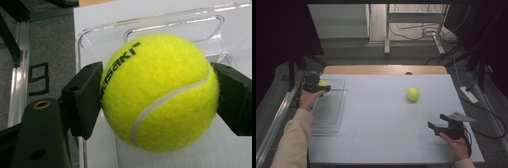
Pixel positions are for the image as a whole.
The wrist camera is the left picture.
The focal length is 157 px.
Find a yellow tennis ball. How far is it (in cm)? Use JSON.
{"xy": [159, 92], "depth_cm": 7.2}
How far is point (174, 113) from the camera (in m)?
0.07
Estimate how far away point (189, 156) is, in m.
0.14
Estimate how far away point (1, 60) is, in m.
1.00
